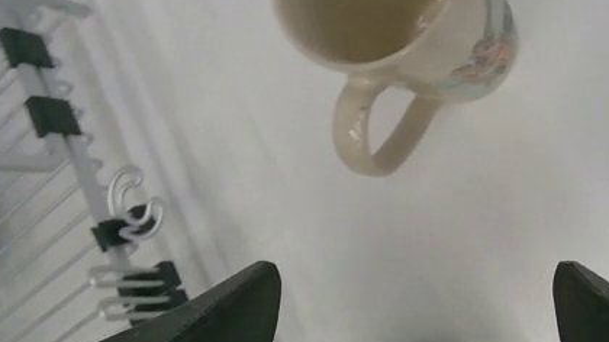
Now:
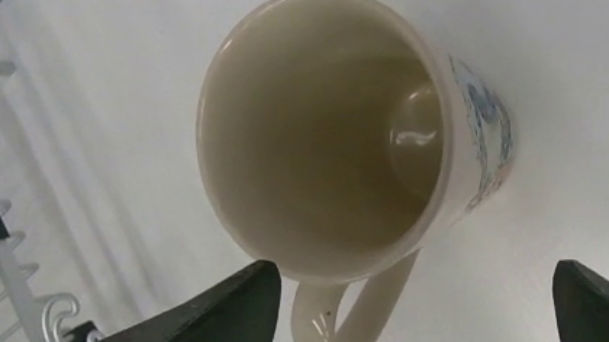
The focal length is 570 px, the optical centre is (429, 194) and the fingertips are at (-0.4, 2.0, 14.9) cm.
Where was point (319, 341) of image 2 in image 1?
[355, 144]
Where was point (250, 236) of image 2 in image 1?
[308, 45]
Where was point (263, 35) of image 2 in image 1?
out of view
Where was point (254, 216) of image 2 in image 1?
[313, 35]
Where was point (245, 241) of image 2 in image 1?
[305, 47]
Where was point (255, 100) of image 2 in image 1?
out of view
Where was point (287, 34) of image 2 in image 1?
out of view
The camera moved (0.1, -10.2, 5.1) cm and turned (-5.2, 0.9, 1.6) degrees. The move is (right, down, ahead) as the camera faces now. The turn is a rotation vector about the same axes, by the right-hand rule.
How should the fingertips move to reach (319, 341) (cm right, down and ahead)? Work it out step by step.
In image 1: (355, 144)
Lens distortion: small
With the camera's turn undone = (355, 144) rotated by (5.2, -0.9, -1.6) degrees = (343, 93)
Disparity in y = 93 - 341 = -248 px
Pixels from centre = 93 - 194 = -101 px
Depth = (focal length × move down - pixels from centre × move ahead) / disparity = (570 × (-10.2) - (-101) × 5.1) / (-248) = (-5814 - (-515.1)) / (-248) = -5298.9 / (-248) = 21.4 cm
Right of the camera = (x - centre x) × depth / focal length = (319 - 429) × 21.4 / 570 = -4.1 cm
Down from the camera = (y - centre y) × depth / focal length = (341 - 194) × 21.4 / 570 = 5.5 cm
From the fingertips = (right, down, depth) - fingertips = (-4.1, 5.5, 21.4) - (-0.4, 2.0, 14.9) = (-3.7, 3.5, 6.5) cm
Would closing now pinch that exact spot? no
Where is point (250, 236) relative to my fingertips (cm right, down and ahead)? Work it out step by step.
In image 1: (308, 45)
Lens distortion: small
With the camera's turn undone = (308, 45) rotated by (5.2, -0.9, -1.6) degrees = (290, -9)
Disparity in y = -9 - 236 = -245 px
Pixels from centre = -9 - 194 = -203 px
Depth = (focal length × move down - pixels from centre × move ahead) / disparity = (570 × (-10.2) - (-203) × 5.1) / (-245) = (-5814 - (-1035.3)) / (-245) = -4778.7 / (-245) = 19.5 cm
Right of the camera = (x - centre x) × depth / focal length = (250 - 429) × 19.5 / 570 = -6.1 cm
Down from the camera = (y - centre y) × depth / focal length = (236 - 194) × 19.5 / 570 = 1.4 cm
From the fingertips = (right, down, depth) - fingertips = (-6.1, 1.4, 19.5) - (-0.4, 2.0, 14.9) = (-5.7, -0.6, 4.6) cm
Would closing now pinch that exact spot? no
